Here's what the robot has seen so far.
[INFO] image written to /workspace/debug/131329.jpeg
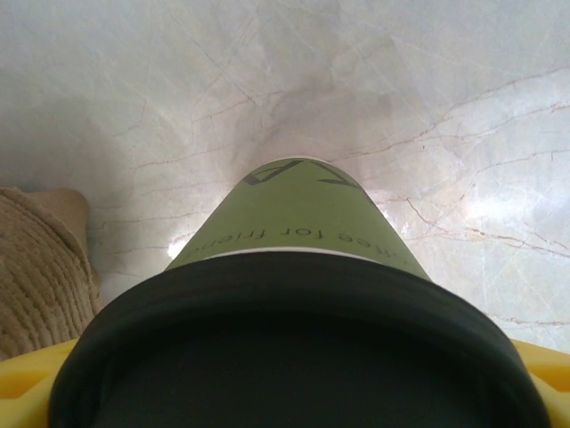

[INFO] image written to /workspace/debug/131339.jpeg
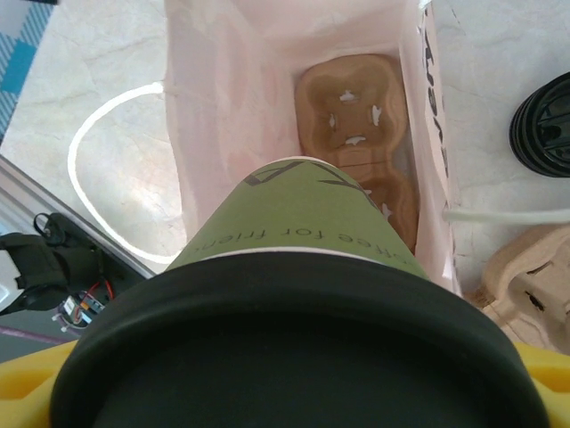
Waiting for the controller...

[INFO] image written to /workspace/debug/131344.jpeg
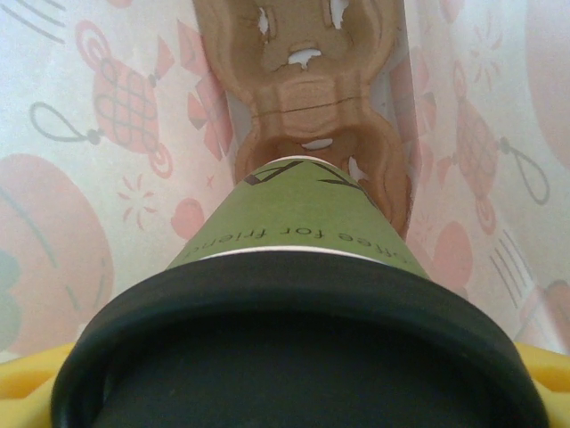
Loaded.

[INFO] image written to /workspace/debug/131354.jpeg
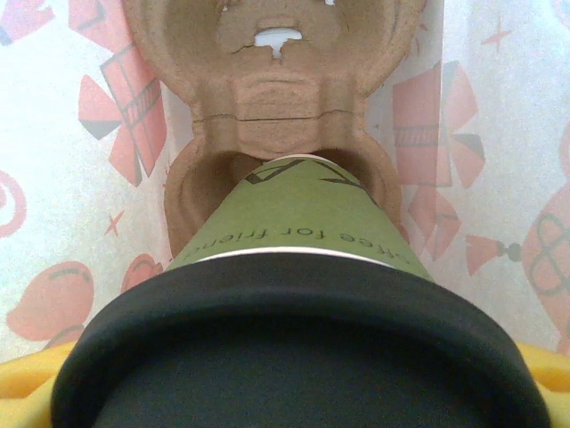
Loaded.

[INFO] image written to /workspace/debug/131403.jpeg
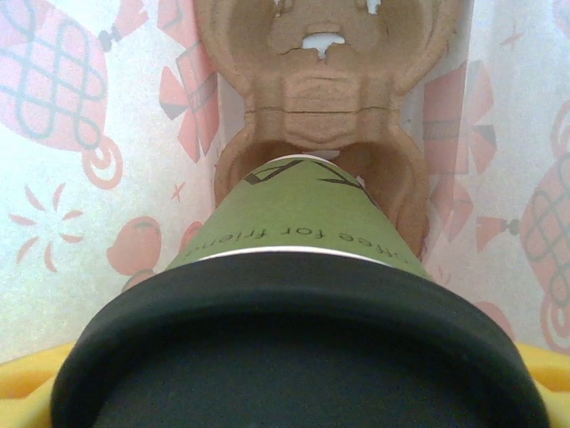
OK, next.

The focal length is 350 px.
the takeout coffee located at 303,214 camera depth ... 77 millimeters
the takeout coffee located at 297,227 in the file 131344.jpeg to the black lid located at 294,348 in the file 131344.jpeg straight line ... 26 millimeters
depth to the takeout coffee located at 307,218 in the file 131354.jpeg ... 76 millimeters
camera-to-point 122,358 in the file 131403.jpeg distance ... 56 millimeters
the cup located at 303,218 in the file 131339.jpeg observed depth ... 77 millimeters
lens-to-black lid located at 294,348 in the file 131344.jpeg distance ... 51 millimeters
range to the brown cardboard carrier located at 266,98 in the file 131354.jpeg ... 133 millimeters
